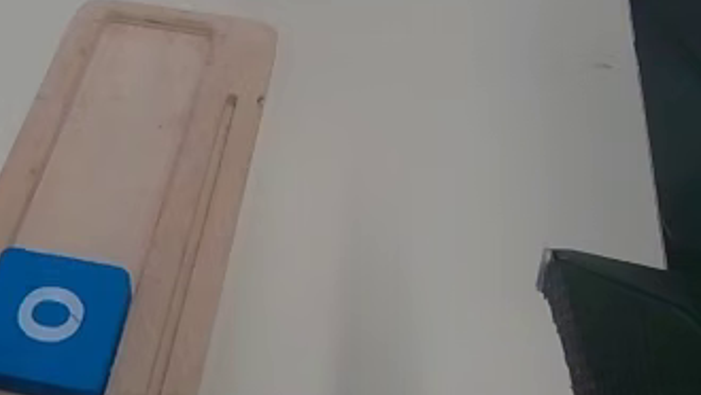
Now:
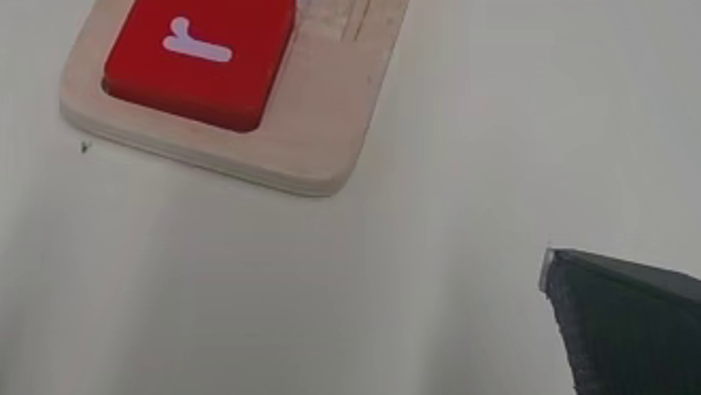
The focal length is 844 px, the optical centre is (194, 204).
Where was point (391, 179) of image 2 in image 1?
out of view
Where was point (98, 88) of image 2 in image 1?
out of view
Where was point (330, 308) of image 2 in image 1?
out of view
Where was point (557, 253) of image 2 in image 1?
on the gripper
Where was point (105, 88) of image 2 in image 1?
out of view
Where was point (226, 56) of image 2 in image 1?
out of view
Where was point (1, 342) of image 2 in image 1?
out of view
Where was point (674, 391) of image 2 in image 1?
on the gripper
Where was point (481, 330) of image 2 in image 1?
out of view
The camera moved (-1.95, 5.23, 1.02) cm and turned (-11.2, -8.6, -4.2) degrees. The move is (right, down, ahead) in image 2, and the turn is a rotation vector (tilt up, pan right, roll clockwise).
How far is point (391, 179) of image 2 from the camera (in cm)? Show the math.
Same point in image 1: out of view, so can't triangulate
Depth ≈ 15.9 cm
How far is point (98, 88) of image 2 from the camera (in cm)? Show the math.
Same point in image 1: out of view, so can't triangulate
Depth ≈ 16.5 cm
